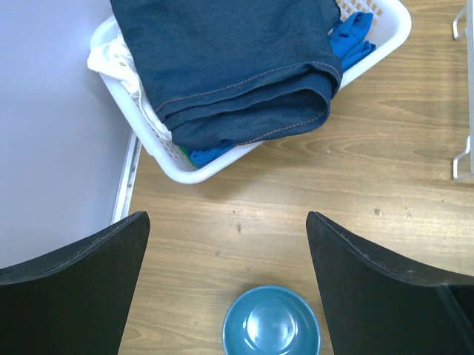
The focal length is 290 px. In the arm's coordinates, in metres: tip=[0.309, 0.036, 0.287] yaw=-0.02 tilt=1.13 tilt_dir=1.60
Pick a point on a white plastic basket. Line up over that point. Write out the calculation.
White plastic basket: pixel (390, 29)
Spot straight below the gripper: (255, 241)
Error right in the image ≈ 0.176 m
Error up in the image ≈ 0.250 m
Image right, in the arm's axes = (cos(yaw), sin(yaw)) = (cos(-0.02), sin(-0.02)) = (1.000, -0.020)
Image up, in the arm's axes = (-sin(yaw), cos(yaw)) = (0.020, 1.000)
Move = error right × image right + error up × image up = 0.176 × (1.000, -0.020) + 0.250 × (0.020, 1.000) = (0.181, 0.246) m
New position = tip + move = (0.309, 0.036) + (0.181, 0.246) = (0.490, 0.282) m
Length of the move = √(0.181² + 0.246²) = 0.305 m
Already lined up (within 0.02 m)? 0.305 ≥ 0.02, so no
